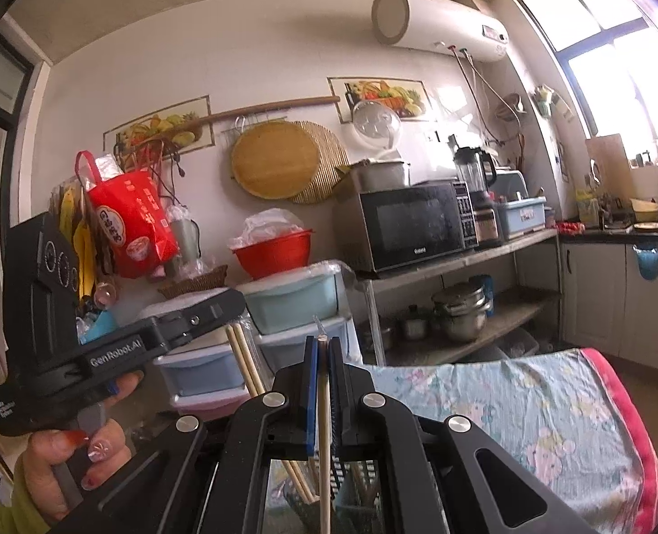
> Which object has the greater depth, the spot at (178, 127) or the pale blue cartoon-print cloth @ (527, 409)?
The spot at (178, 127).
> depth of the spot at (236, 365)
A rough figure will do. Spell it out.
Eighty-two centimetres.
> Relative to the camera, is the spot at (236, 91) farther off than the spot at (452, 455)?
Yes.
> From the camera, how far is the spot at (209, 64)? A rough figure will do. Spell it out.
One hundred two centimetres.
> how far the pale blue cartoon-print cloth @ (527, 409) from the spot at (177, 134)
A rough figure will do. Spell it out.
One hundred fifty-one centimetres.
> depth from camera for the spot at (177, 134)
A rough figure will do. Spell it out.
One hundred one centimetres.
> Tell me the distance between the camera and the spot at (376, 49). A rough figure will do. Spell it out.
One hundred twenty-two centimetres.
